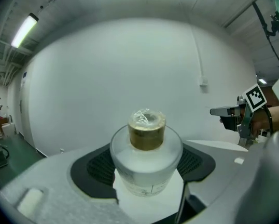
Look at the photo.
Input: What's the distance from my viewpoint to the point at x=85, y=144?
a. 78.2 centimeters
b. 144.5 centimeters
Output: a
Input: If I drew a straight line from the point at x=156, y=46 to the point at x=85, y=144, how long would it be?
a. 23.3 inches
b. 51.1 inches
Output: b
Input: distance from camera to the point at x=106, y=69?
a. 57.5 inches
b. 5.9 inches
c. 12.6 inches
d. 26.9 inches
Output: d
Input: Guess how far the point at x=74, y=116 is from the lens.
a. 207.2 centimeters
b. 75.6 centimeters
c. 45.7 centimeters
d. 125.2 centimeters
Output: b
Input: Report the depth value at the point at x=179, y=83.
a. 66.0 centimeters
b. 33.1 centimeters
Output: a
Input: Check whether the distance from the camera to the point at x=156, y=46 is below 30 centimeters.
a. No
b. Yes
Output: a
